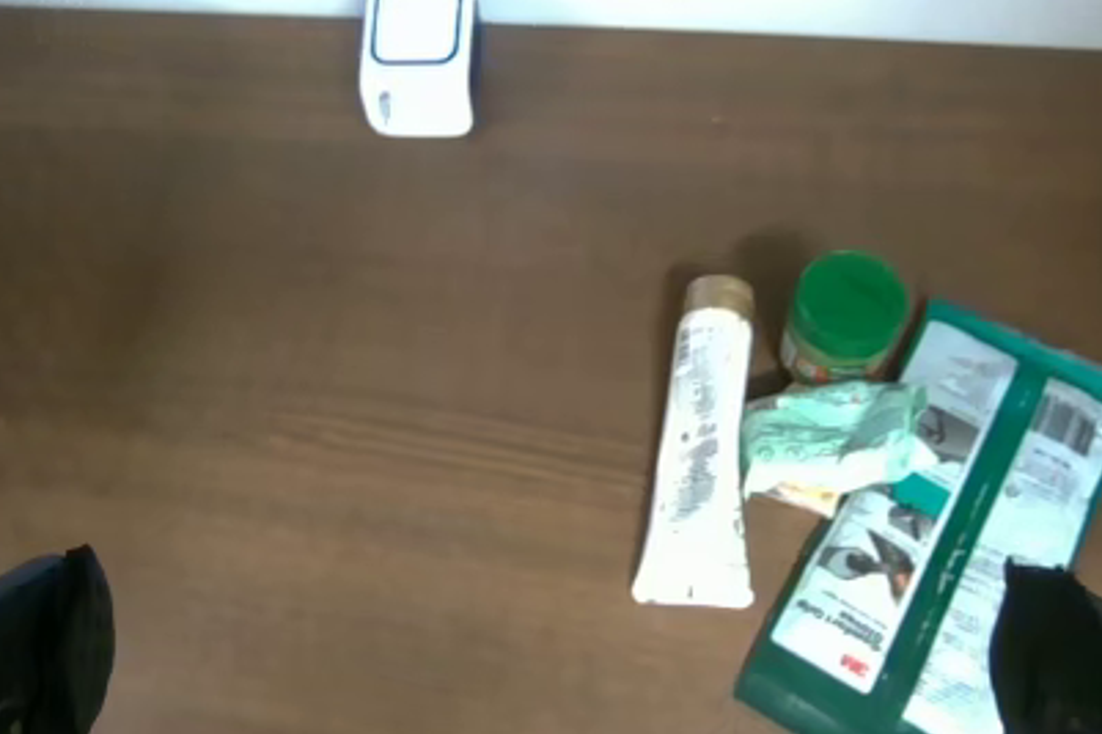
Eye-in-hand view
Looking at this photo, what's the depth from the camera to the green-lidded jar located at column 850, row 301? ~546mm.
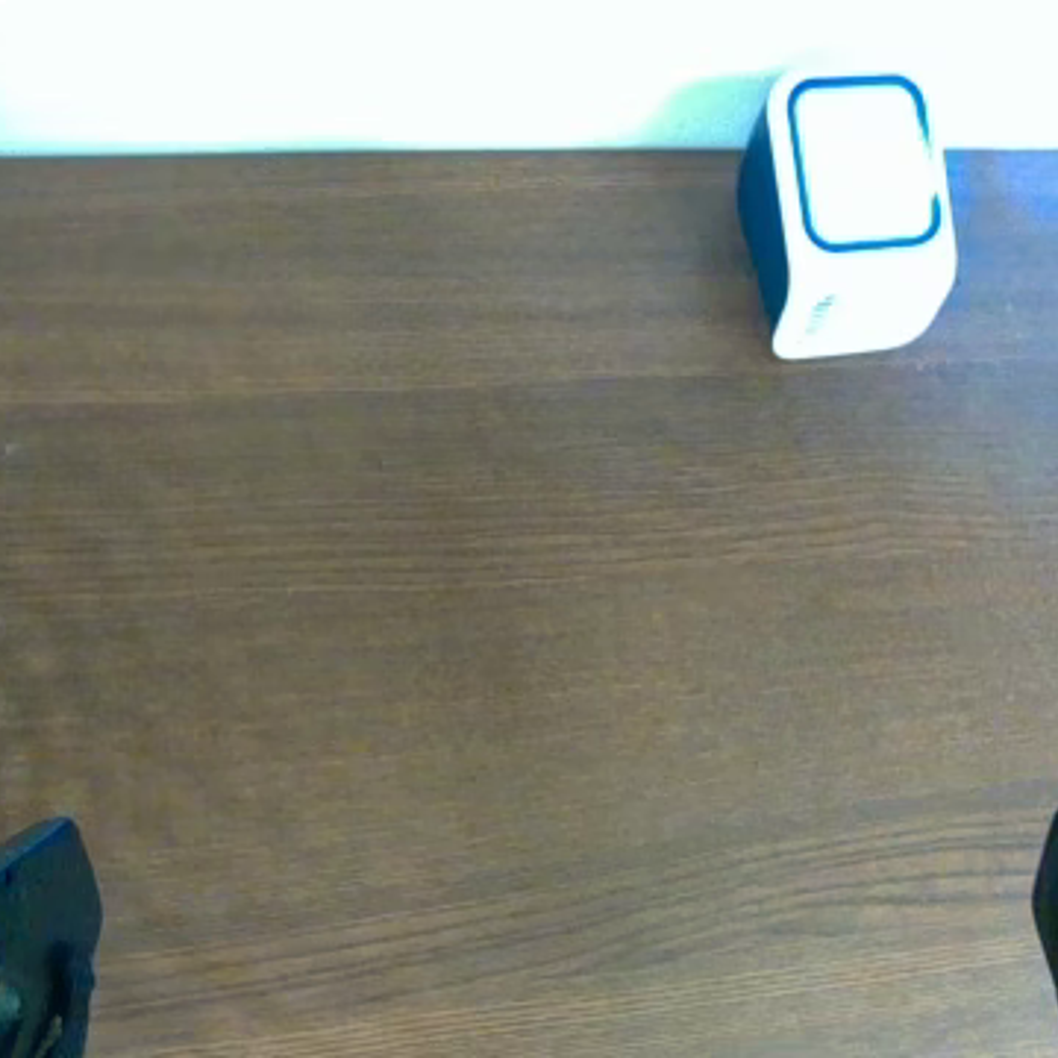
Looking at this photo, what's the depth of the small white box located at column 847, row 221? ~458mm.
